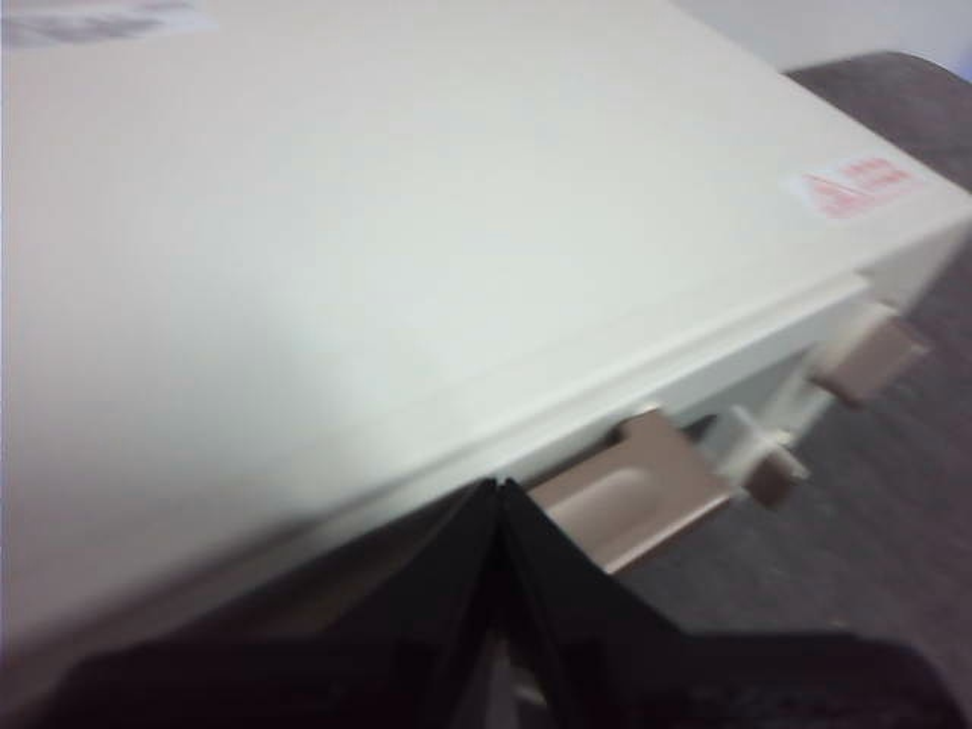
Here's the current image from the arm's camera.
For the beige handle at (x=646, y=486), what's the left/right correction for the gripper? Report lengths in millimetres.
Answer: In the left-right direction, the beige handle at (x=646, y=486) is displaced from the claw by 29 mm to the right.
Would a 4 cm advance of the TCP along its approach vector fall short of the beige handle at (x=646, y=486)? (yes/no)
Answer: no
